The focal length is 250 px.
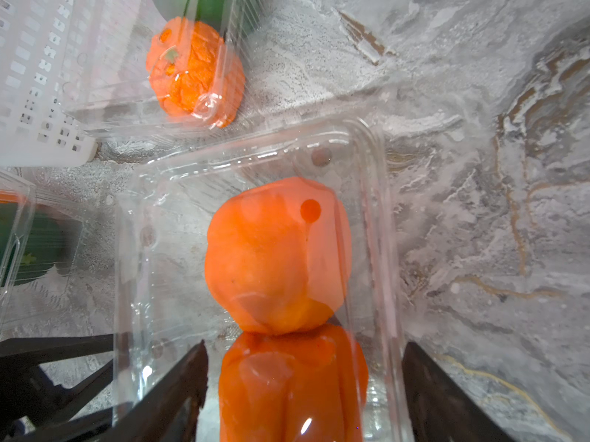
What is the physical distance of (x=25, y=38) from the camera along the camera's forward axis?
0.597 ft

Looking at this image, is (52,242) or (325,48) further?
(52,242)

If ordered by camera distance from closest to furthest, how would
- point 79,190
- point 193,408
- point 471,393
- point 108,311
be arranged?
point 193,408, point 471,393, point 108,311, point 79,190

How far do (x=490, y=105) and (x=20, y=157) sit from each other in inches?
13.60

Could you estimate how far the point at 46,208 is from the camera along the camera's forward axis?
11.41 inches

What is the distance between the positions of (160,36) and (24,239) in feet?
0.60

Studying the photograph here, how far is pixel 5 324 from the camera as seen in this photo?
29.8cm

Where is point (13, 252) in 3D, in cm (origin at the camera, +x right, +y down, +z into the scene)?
(-21.9, 2.3, 19.9)

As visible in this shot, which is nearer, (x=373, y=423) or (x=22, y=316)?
(x=373, y=423)

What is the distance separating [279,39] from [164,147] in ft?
0.44

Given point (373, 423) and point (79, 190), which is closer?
point (373, 423)

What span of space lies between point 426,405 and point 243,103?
207 mm

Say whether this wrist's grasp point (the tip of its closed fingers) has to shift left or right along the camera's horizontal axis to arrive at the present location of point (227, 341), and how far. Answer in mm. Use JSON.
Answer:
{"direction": "left", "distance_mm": 52}

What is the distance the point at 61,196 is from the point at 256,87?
0.841ft

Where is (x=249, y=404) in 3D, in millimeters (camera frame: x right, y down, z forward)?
(-17, 66, 97)

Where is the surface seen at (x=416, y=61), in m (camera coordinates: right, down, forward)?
(0.077, -0.094, 0.153)

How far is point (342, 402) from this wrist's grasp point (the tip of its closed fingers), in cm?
3.2

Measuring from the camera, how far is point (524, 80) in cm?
13.1

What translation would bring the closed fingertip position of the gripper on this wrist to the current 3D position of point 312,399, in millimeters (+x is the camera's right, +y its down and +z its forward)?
(4, 17, 3)

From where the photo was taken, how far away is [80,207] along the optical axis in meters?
0.27

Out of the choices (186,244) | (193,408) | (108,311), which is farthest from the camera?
(108,311)

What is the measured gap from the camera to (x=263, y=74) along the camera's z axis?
196mm

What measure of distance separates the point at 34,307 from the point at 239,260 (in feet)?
1.05

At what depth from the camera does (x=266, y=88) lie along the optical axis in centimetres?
19.4

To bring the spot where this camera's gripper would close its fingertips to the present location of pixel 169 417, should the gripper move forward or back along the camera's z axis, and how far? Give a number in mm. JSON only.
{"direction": "back", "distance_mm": 18}

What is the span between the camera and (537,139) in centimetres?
12.6

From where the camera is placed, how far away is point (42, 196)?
0.30m
